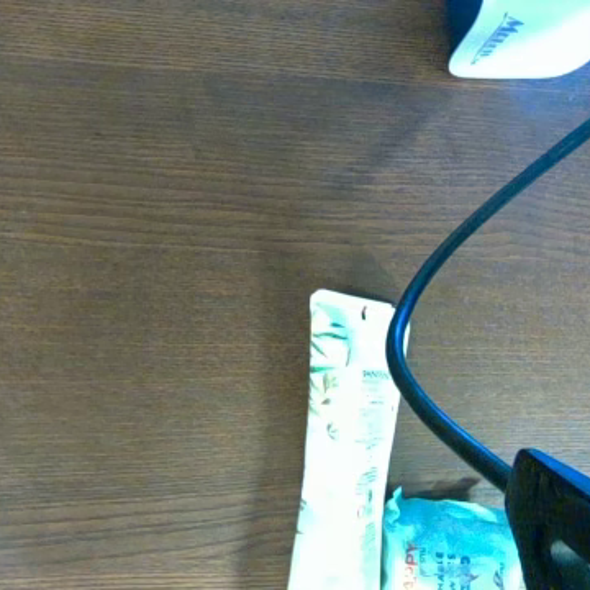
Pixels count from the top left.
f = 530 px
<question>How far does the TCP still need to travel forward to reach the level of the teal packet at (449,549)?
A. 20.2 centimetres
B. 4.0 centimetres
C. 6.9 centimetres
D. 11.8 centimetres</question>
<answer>D</answer>
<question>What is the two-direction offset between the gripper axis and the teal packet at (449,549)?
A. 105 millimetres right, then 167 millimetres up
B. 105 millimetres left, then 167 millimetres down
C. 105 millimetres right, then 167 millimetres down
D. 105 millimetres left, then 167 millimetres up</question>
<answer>C</answer>
